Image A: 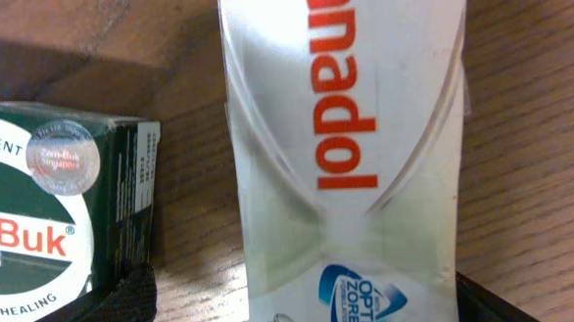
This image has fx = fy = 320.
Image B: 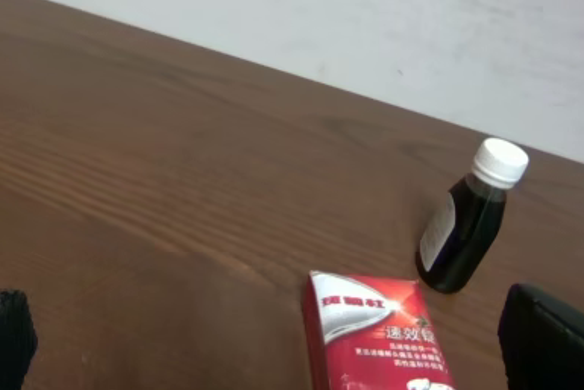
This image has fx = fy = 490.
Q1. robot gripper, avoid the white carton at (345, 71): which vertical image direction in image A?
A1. Down

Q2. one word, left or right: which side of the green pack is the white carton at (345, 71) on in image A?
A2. Right

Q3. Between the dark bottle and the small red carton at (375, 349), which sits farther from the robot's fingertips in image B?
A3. The dark bottle

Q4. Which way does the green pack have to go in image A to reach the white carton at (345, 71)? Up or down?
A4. Up

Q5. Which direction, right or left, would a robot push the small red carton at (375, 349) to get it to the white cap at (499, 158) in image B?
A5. Right

